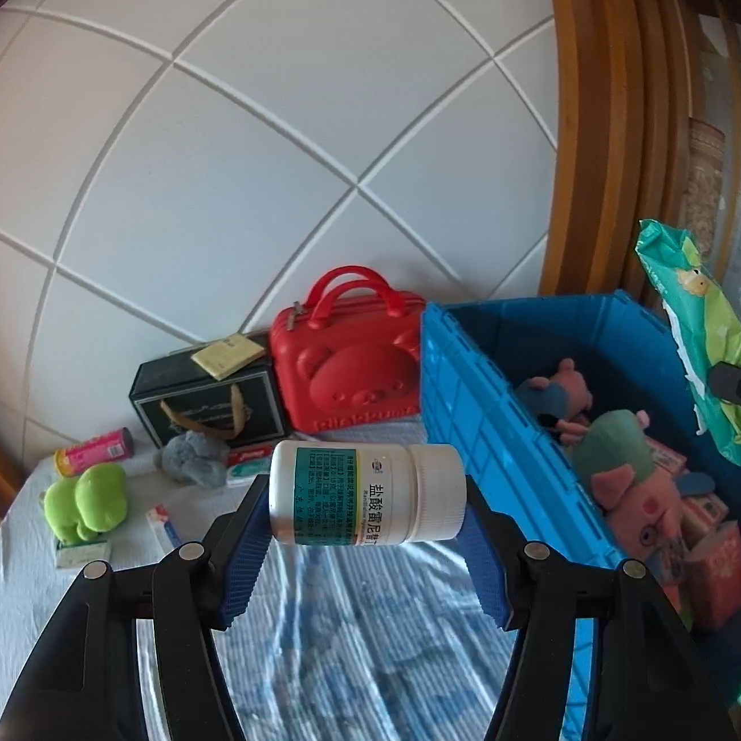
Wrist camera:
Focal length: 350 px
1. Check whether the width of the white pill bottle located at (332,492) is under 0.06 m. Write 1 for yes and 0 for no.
1
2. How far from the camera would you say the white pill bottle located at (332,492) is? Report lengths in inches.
3.7 in
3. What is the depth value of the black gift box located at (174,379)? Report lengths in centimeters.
56.3 cm
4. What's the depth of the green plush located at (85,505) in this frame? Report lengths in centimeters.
45.2 cm
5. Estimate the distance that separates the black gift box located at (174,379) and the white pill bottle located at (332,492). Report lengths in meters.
0.577 m
